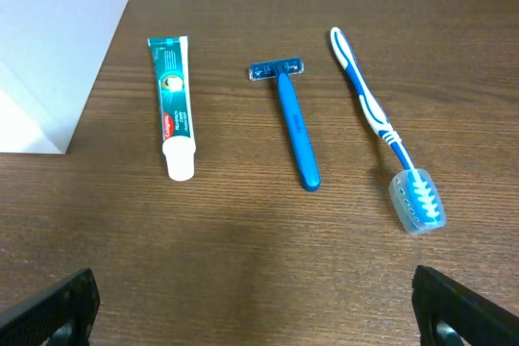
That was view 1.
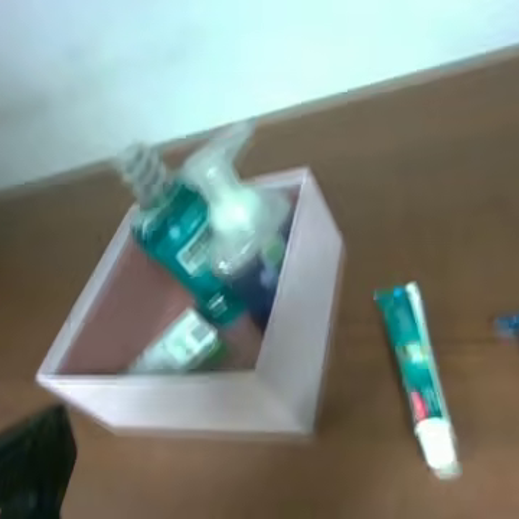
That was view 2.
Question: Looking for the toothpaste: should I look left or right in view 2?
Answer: right

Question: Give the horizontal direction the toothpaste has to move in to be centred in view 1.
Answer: right

